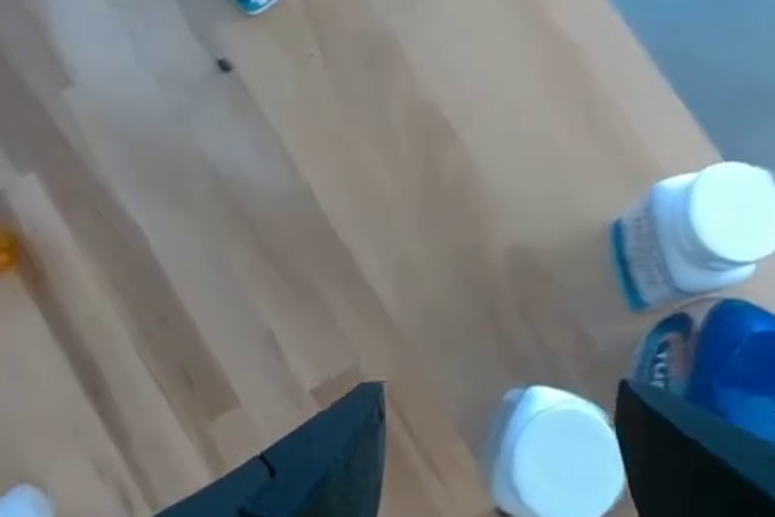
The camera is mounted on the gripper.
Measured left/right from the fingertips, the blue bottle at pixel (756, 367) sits ninety-three millimetres to the right.
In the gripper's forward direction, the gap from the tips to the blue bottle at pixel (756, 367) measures eighty millimetres.
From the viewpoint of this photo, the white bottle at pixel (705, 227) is two hundred eight millimetres away.
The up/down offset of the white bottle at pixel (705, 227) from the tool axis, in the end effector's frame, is ten millimetres up.
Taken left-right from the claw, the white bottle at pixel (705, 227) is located eighty-one millimetres to the right.
